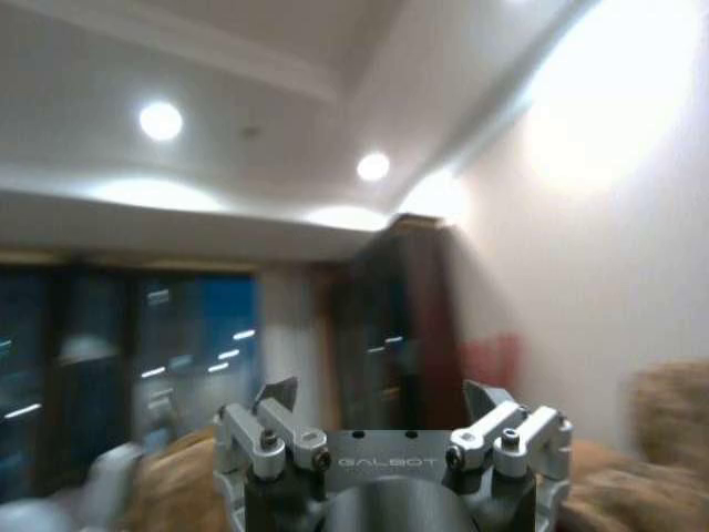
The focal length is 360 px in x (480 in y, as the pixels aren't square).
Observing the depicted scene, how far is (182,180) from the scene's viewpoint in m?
2.48

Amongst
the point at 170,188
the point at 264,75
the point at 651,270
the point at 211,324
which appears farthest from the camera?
the point at 211,324

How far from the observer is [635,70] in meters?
1.65

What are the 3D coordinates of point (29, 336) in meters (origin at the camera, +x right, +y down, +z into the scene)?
(-2.340, 0.340, 2.573)

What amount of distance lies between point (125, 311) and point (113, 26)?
1.84 m

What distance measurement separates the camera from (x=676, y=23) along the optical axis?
5.008 feet

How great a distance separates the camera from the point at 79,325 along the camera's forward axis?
2738 mm

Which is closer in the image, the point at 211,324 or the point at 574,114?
the point at 574,114

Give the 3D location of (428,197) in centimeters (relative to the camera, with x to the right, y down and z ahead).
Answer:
(57.9, -45.3, 289.4)

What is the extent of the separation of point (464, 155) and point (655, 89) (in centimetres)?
115.4

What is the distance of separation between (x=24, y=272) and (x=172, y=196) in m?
1.26

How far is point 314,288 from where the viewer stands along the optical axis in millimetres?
3726

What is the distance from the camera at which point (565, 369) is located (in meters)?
1.94

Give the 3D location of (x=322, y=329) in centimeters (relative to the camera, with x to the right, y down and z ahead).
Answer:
(-33.7, 43.2, 368.5)

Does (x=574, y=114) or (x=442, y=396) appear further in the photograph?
(x=442, y=396)

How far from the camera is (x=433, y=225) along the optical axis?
2.73 m

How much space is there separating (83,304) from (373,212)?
2382 millimetres

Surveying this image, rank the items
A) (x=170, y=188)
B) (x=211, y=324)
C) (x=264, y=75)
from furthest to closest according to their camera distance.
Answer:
1. (x=211, y=324)
2. (x=170, y=188)
3. (x=264, y=75)

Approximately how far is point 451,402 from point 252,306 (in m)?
1.96

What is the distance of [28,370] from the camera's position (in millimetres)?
2536

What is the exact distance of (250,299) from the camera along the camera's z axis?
3.44 m

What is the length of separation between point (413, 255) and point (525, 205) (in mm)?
769
